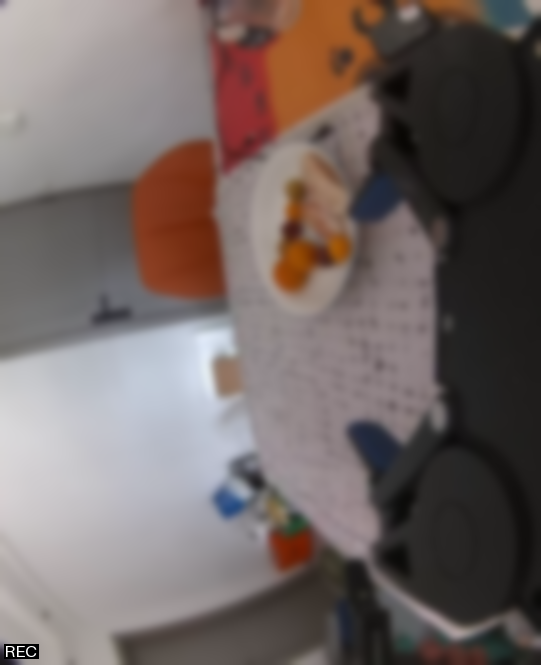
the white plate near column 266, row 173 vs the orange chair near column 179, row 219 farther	the orange chair
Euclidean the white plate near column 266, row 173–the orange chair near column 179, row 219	569 millimetres
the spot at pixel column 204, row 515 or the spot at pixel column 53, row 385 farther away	the spot at pixel column 204, row 515
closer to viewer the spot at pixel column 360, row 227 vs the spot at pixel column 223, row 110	the spot at pixel column 360, row 227
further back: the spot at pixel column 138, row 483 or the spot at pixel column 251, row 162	the spot at pixel column 138, row 483
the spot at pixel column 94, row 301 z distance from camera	1533 millimetres
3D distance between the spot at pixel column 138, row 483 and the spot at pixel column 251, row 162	1988 millimetres
